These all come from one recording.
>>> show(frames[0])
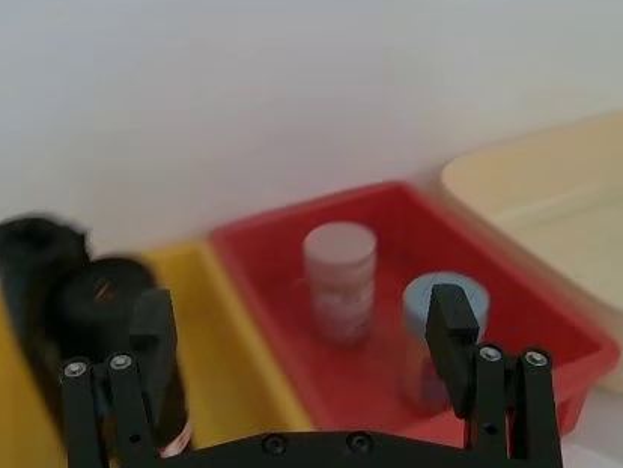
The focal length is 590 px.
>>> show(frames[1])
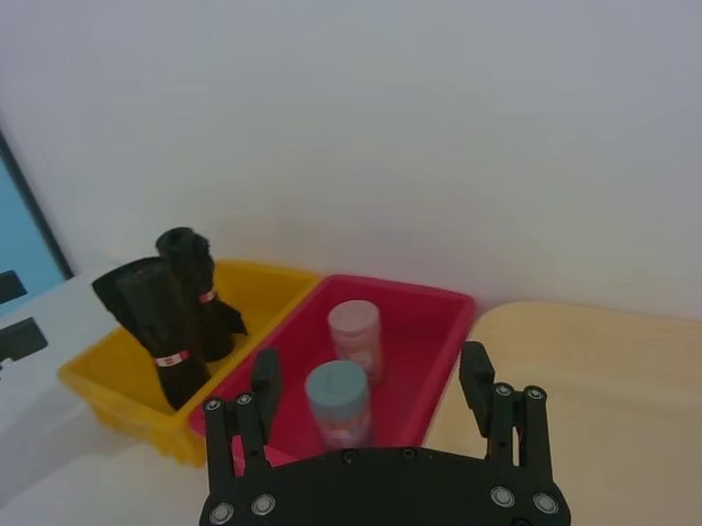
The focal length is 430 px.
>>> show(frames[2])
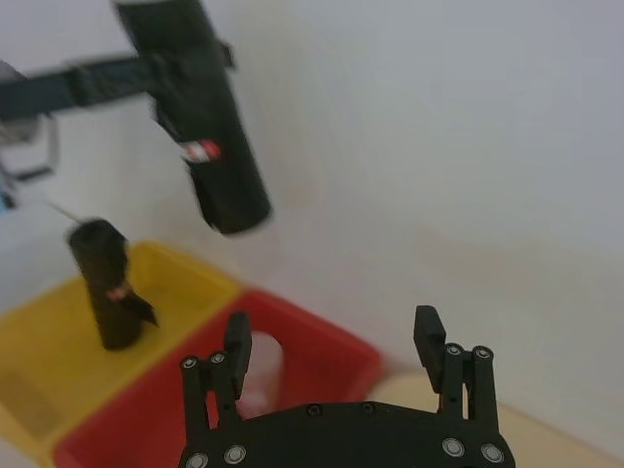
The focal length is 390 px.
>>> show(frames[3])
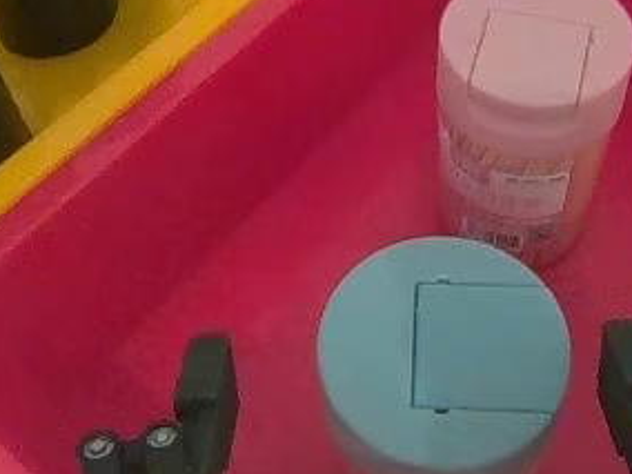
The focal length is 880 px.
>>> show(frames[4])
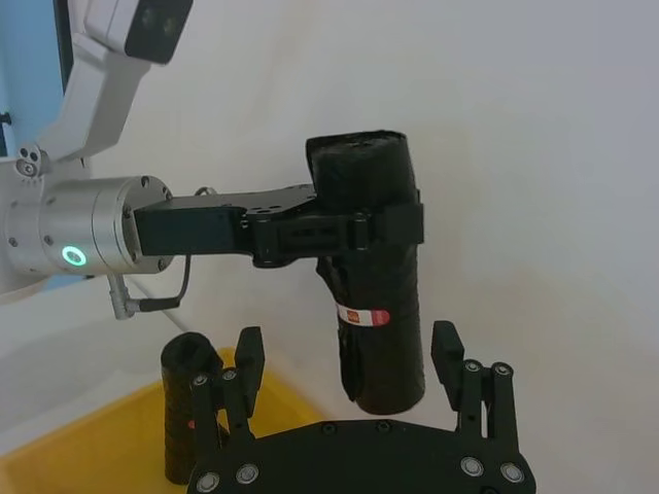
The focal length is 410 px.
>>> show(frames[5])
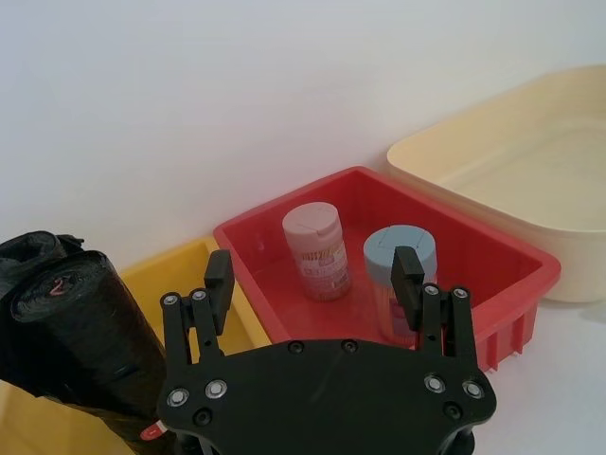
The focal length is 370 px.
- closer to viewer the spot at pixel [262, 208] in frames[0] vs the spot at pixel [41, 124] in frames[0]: the spot at pixel [41, 124] in frames[0]
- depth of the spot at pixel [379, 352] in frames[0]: 0.45 m
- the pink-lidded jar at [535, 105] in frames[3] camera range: 0.20 m
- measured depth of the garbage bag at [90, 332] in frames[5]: 0.17 m
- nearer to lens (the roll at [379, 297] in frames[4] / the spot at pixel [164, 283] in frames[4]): the roll at [379, 297] in frames[4]
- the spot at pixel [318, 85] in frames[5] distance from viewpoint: 0.40 m
